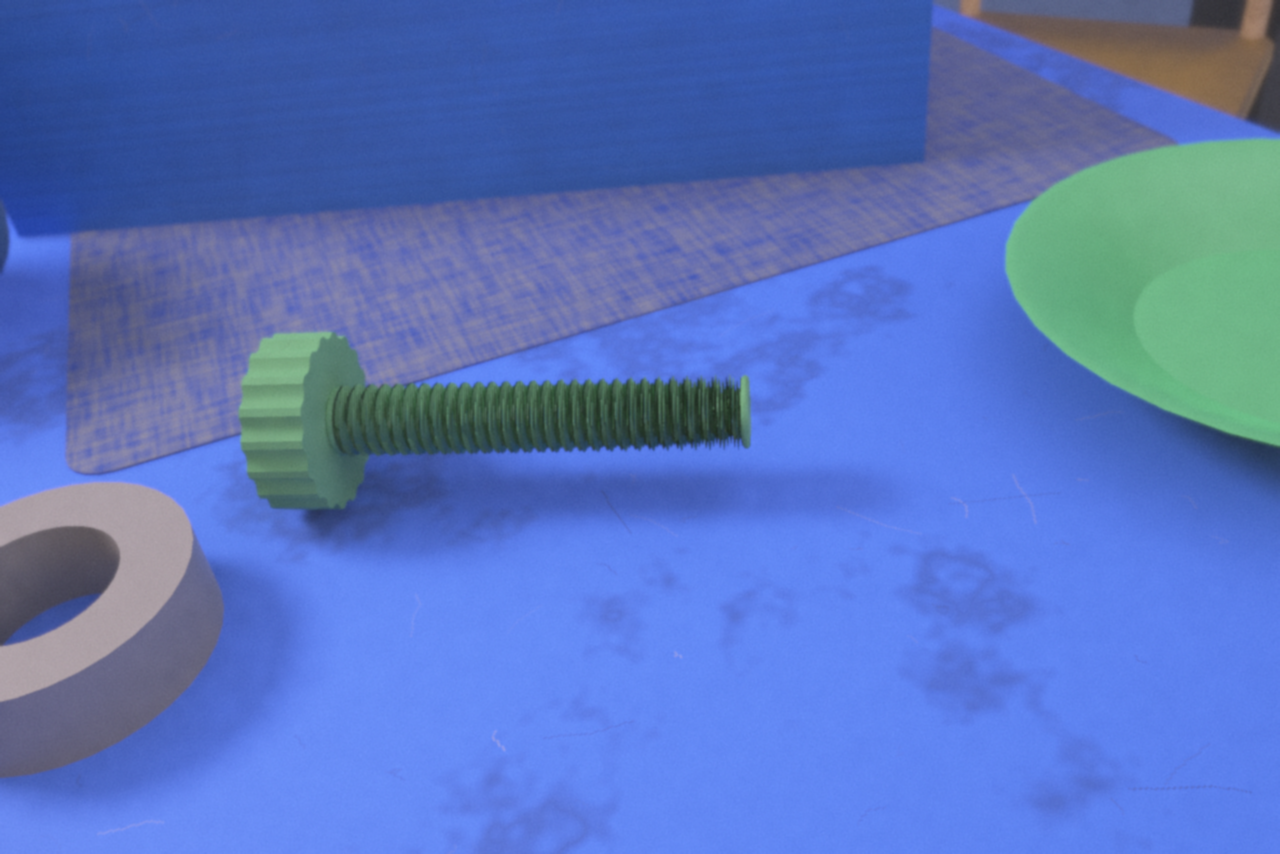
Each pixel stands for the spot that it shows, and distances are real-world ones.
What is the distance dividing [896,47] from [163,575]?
251mm

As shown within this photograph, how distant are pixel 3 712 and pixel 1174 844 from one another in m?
0.190

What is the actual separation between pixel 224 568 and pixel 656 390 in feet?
0.325

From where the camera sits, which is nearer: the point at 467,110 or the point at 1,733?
the point at 1,733

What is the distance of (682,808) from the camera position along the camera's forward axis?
0.185m

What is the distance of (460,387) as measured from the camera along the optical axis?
24.1 centimetres

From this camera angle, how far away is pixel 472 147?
1.186 feet

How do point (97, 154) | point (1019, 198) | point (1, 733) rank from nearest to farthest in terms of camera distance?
point (1, 733)
point (1019, 198)
point (97, 154)

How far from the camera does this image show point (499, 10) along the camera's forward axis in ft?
1.100

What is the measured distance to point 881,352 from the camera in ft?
0.924

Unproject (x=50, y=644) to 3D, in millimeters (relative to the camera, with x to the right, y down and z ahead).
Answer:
(-104, 38, 202)

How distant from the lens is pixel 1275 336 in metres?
0.264

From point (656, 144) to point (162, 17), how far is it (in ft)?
0.497

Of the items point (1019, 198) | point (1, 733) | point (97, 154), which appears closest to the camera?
point (1, 733)

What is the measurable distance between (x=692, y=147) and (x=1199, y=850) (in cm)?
25.1

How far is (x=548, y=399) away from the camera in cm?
23.7

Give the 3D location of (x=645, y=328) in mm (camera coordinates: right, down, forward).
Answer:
(1, -26, 301)

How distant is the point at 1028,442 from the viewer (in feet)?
0.817

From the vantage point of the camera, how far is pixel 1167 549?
220 millimetres

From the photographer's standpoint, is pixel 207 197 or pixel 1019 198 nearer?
pixel 1019 198

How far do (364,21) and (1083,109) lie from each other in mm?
234

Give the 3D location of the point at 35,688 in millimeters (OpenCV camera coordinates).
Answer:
(-102, 44, 194)
